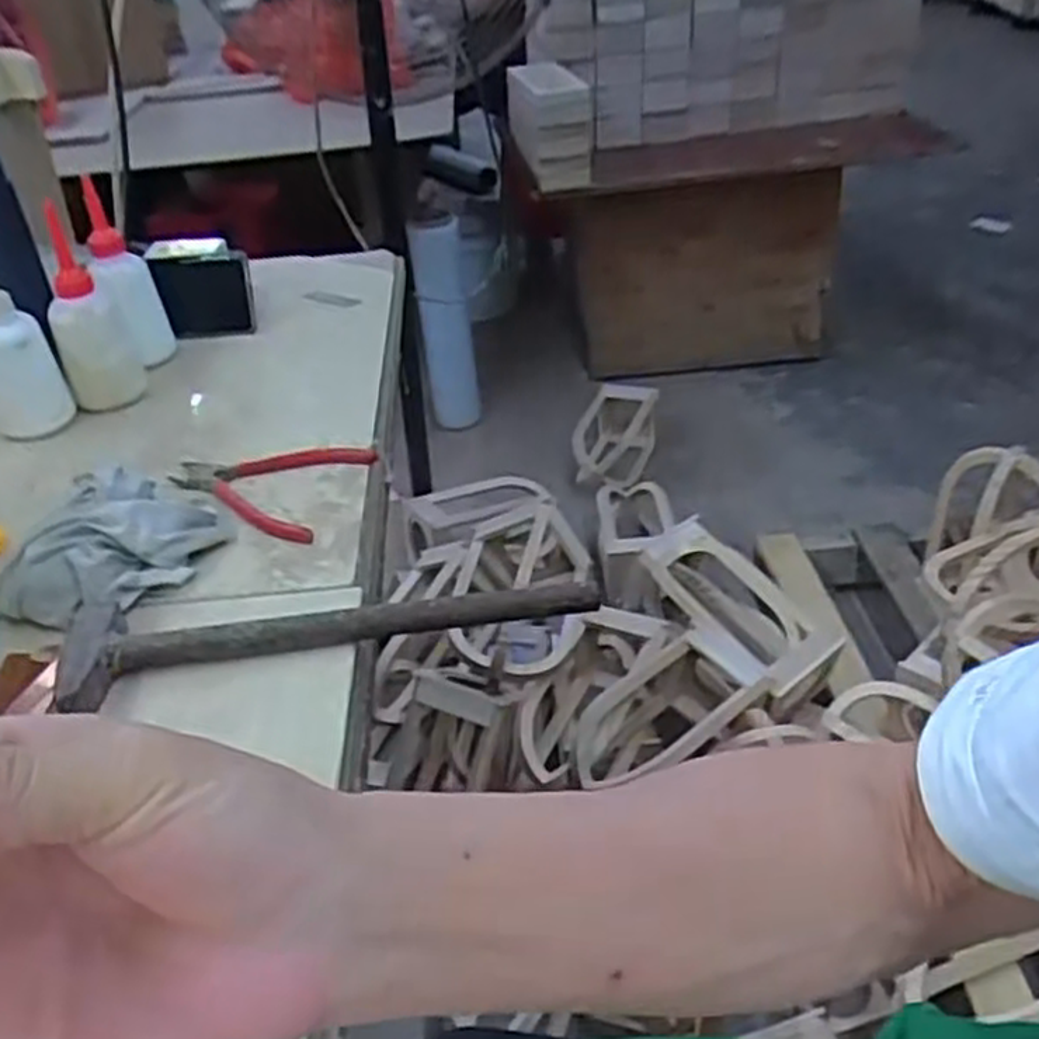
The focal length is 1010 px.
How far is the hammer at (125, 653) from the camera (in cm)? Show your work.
Edges: (65, 636), (596, 608)
Real size across the view ~ 32.0 cm
Size in pixels = sqrt((596 - 65)**2 + (636 - 608)**2) = 532 px
Depth = focal length * real size / size in pixels = 1010 * 32.0 / 532 = 60.8 cm
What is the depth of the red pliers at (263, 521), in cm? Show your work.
Edges: (170, 480), (378, 458)
Real size across the view ~ 15.6 cm
Size in pixels = sqrt((378 - 170)**2 + (480 - 458)**2) = 209 px
Depth = focal length * real size / size in pixels = 1010 * 15.6 / 209 = 75.4 cm
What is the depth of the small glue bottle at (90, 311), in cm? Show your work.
Edges: (45, 201), (138, 400)
Real size across the view ~ 18.7 cm
Size in pixels = sqrt((138 - 45)**2 + (400 - 201)**2) = 220 px
Depth = focal length * real size / size in pixels = 1010 * 18.7 / 220 = 85.8 cm
